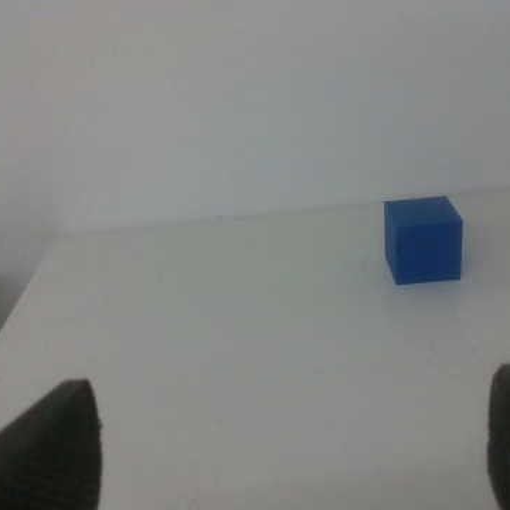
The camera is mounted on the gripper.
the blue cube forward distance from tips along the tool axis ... 36 cm.
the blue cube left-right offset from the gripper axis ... 11 cm to the right.
